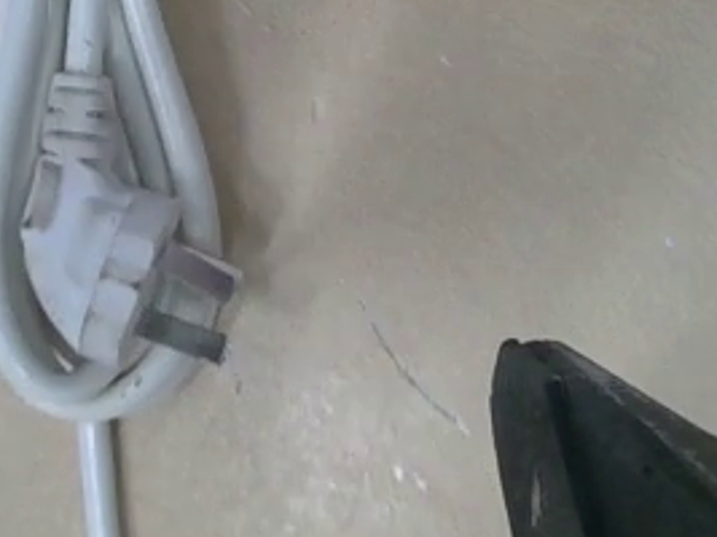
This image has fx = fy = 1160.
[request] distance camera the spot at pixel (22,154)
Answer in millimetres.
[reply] approximately 221 mm
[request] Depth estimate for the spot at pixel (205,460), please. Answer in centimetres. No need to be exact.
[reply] approximately 26 cm
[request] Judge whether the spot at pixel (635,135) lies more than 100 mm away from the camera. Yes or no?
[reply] yes
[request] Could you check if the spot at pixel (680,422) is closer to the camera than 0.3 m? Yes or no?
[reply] yes
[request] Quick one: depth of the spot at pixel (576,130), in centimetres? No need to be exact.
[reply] approximately 24 cm
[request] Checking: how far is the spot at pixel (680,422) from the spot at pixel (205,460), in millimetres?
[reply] approximately 157 mm
